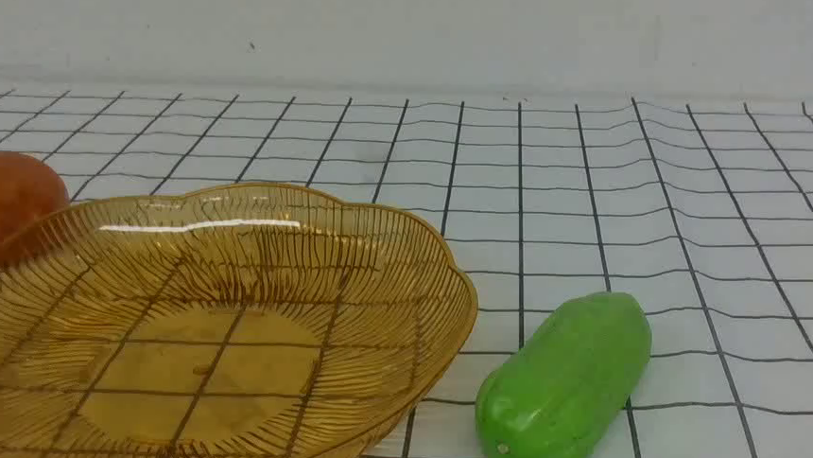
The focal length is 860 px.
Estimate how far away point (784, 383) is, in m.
0.39
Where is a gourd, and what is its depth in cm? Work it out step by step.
Pixel: (554, 395)
Opposite edges: (525, 343), (607, 427)
Size in the image = √((607 - 525)² + (427 - 343)²) = 117 px
True size ≈ 4.7 cm
Distance = focal length · true size / size in the image = 860 · 4.7 / 117 = 34.5 cm
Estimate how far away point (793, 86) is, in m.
0.69
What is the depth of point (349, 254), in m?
0.45
